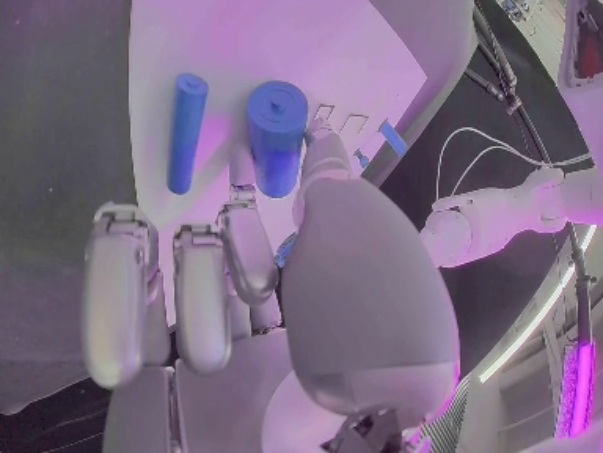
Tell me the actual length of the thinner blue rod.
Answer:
50 mm
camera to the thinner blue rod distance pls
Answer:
85 mm
